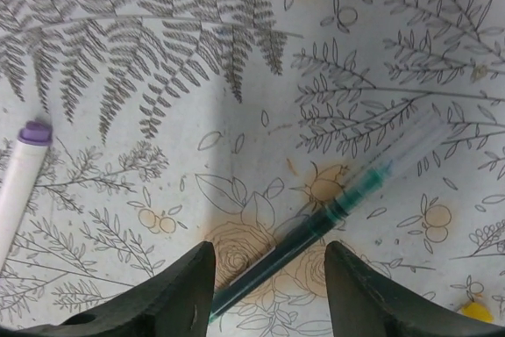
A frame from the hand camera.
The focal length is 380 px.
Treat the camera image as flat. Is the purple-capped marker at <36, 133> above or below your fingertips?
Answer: The purple-capped marker at <36, 133> appears above the fingertips in the camera image.
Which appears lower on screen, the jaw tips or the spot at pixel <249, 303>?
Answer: In the shot, the spot at pixel <249, 303> appears lower than the jaw tips.
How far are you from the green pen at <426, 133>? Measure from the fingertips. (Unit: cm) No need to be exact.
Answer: Estimated at 8 cm.
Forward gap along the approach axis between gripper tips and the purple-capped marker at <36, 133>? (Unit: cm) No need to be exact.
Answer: The purple-capped marker at <36, 133> is 5 cm ahead.
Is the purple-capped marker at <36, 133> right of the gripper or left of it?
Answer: The answer is left.
